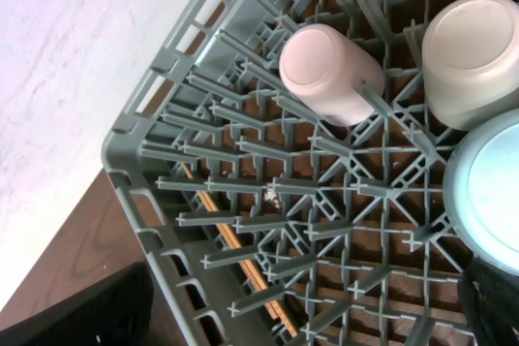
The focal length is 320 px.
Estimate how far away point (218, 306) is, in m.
0.33
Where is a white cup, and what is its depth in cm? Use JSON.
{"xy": [326, 64], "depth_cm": 23.5}
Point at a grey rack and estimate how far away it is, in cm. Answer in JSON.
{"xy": [228, 86], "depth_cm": 38.2}
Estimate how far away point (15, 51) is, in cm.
36.4
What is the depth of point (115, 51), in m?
0.43
